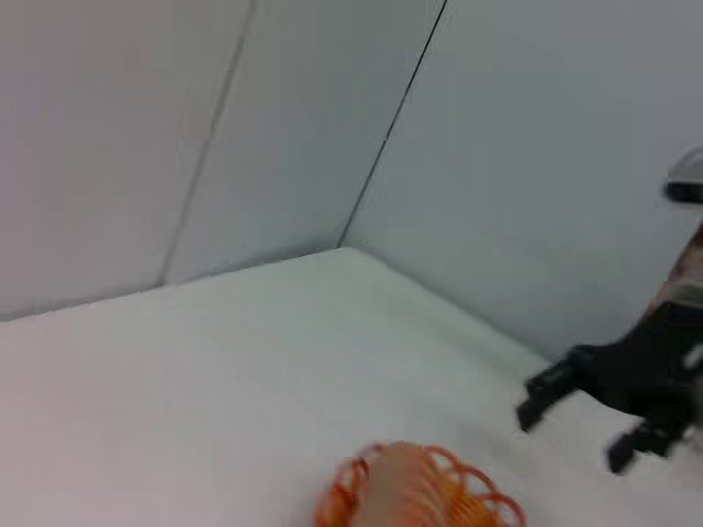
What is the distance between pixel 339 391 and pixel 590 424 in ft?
0.988

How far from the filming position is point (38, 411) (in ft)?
1.322

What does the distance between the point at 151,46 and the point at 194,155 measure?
11.5 cm

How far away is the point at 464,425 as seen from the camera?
593mm

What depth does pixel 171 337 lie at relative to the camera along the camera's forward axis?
533 mm

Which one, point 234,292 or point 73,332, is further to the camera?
point 234,292

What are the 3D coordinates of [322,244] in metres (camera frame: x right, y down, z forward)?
(-0.029, -0.030, 0.887)

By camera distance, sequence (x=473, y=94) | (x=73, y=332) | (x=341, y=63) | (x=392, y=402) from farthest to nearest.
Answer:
(x=473, y=94) > (x=341, y=63) > (x=392, y=402) > (x=73, y=332)

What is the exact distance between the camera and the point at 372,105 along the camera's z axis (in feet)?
2.637

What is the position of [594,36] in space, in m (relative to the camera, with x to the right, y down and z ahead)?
(0.281, -0.259, 0.759)

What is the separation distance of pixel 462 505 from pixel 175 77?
35.3 cm

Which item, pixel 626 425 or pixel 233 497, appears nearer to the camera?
pixel 233 497

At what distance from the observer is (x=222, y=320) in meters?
0.591

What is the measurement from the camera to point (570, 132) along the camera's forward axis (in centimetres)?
79.2

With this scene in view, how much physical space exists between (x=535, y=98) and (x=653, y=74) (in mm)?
127

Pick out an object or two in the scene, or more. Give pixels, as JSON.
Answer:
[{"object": "basket", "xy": [483, 505]}, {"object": "bread", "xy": [402, 483]}]

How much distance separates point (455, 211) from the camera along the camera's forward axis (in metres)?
0.877

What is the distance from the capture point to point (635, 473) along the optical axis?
2.103ft
